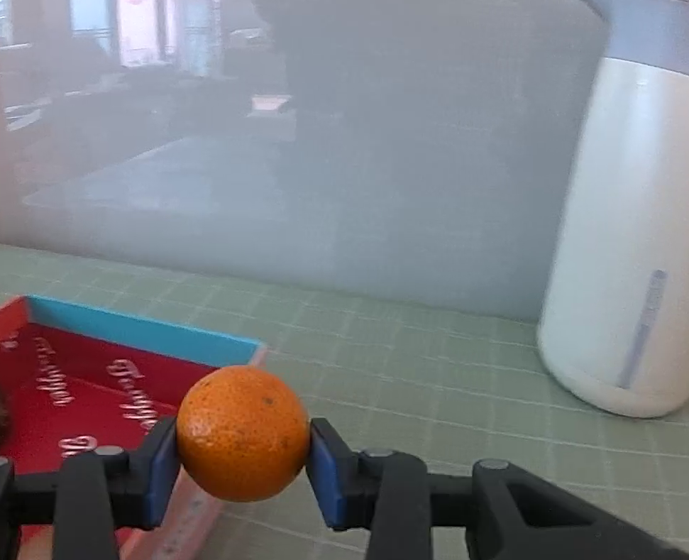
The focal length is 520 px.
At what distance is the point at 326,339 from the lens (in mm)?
362

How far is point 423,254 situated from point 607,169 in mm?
183

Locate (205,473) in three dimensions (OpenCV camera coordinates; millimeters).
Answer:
(-30, 43, 107)

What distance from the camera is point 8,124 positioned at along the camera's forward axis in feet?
1.553

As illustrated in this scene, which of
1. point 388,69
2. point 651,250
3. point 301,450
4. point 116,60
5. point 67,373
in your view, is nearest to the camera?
point 301,450

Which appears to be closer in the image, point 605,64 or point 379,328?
point 605,64

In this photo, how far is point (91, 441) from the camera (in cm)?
24.7

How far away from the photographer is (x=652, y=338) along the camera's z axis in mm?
267

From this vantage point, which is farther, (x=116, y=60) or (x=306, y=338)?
(x=116, y=60)

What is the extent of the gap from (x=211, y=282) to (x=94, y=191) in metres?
0.173

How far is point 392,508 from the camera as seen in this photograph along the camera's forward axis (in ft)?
0.247

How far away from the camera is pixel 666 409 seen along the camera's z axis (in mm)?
286

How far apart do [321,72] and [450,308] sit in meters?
0.215

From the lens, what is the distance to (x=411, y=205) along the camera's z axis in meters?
0.412

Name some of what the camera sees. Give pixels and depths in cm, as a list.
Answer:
- white jug (661, 220): 25.0 cm
- orange (243, 433): 10.8 cm

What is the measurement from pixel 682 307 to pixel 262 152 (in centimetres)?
33.2

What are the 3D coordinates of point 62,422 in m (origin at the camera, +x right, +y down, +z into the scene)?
(-0.155, 0.080, 0.257)

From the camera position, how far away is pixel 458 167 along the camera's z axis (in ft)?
1.284
